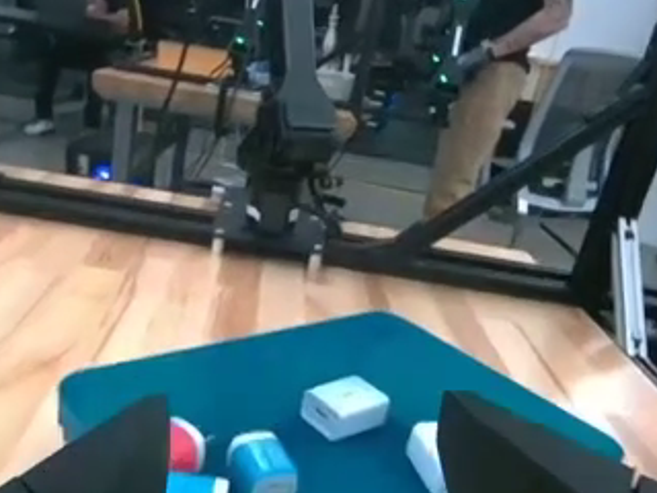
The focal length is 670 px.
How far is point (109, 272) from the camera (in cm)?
64.4
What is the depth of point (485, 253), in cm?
87.2
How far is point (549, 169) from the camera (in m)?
0.69
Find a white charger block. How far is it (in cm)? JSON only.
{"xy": [345, 405], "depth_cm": 43.7}
